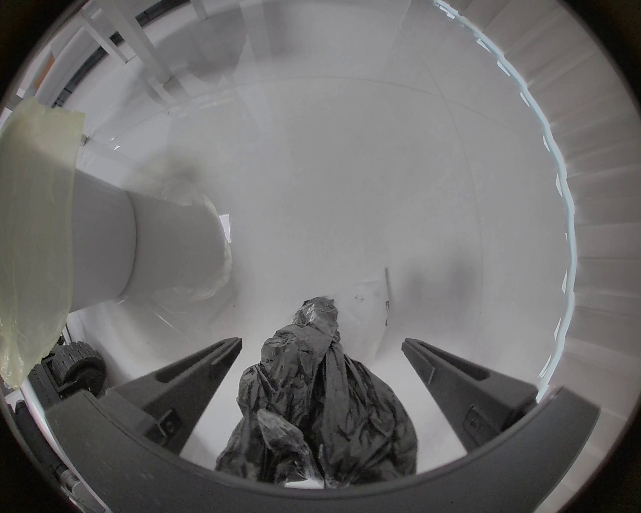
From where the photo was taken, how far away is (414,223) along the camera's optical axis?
0.20m

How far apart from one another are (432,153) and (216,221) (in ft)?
0.98

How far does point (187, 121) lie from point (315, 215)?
9.59 inches

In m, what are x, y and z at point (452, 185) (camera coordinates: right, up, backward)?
(0.188, 0.102, -0.199)

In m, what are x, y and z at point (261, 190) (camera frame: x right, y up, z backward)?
(-0.067, 0.076, -0.183)

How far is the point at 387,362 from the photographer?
0.20 meters

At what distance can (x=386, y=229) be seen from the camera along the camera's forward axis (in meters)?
0.19

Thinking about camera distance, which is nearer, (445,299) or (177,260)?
(177,260)

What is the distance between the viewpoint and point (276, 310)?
0.613 ft

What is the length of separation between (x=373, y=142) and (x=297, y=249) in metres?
0.16

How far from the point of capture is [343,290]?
0.19 meters

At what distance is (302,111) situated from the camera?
183 mm

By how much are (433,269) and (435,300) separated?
0.04m

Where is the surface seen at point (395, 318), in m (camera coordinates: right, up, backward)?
(0.093, -0.075, -0.197)

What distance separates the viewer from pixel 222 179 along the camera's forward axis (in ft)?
0.59

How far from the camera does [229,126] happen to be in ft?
0.58

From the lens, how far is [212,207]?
17.9 centimetres

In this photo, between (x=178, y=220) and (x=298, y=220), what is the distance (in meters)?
0.15

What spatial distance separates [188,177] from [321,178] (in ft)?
0.56
